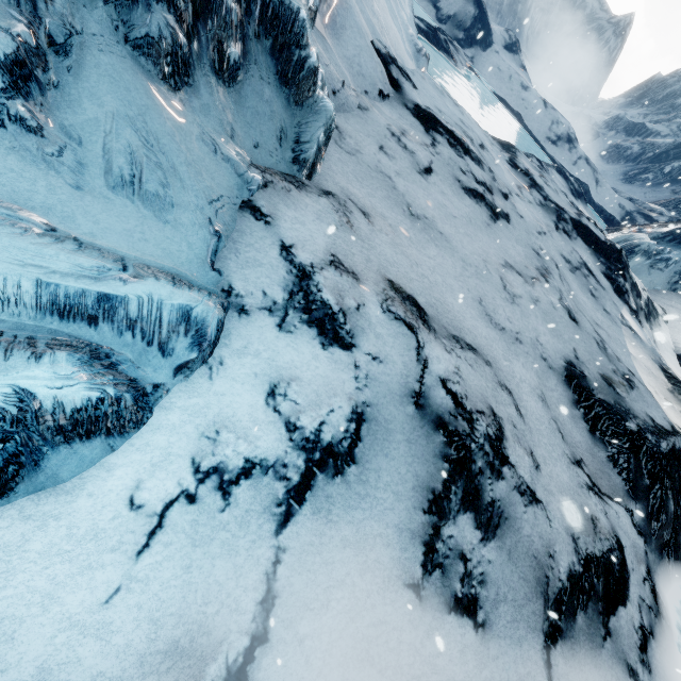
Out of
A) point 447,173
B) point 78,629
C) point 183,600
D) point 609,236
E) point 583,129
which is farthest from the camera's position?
point 583,129

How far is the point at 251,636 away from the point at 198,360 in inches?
83.0

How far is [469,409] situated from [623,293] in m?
15.1

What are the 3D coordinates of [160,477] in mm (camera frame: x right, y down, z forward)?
(-1326, 1005, 2504)

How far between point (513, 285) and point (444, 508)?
6.37 m

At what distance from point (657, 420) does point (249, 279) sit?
10193 millimetres

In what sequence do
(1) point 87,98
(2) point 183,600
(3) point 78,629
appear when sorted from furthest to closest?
(1) point 87,98 → (2) point 183,600 → (3) point 78,629

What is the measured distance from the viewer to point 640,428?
734 centimetres

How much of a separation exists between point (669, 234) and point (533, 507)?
2970 cm

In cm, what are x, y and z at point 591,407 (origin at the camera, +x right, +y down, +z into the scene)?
(544, 144, 739)

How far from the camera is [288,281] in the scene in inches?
155

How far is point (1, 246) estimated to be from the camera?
2105 millimetres

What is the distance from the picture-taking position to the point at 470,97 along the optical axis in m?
25.5

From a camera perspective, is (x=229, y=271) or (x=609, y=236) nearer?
(x=229, y=271)

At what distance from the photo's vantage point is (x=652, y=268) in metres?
22.1

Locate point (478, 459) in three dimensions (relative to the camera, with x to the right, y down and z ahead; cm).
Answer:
(175, 150, 432)

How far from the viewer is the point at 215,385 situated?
303cm

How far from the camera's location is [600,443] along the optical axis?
704 centimetres

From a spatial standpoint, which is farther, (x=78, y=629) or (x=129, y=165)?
(x=129, y=165)

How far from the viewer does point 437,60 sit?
81.8ft

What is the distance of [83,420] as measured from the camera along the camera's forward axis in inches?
84.0

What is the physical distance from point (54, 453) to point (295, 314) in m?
2.33

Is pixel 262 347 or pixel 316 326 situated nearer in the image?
pixel 262 347
